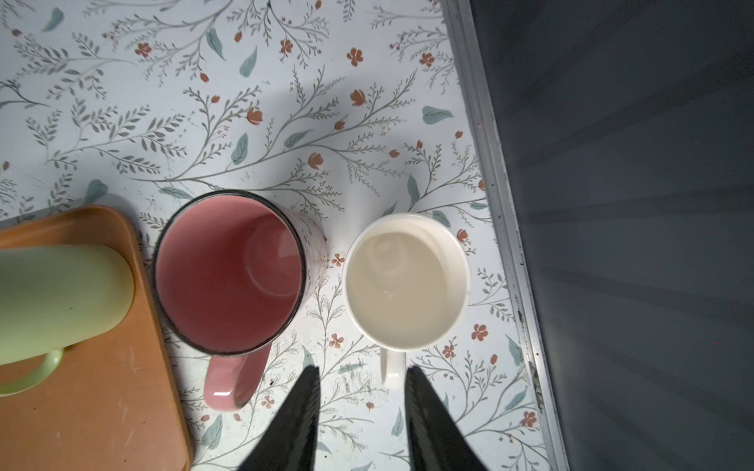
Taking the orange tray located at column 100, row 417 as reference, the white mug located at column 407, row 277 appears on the right side in the photo.
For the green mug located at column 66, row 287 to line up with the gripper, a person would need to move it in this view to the right.
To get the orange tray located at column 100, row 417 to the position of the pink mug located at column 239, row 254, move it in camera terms 137 mm to the right, 147 mm up and 9 mm back.
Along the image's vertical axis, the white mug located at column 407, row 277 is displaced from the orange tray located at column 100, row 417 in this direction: up.
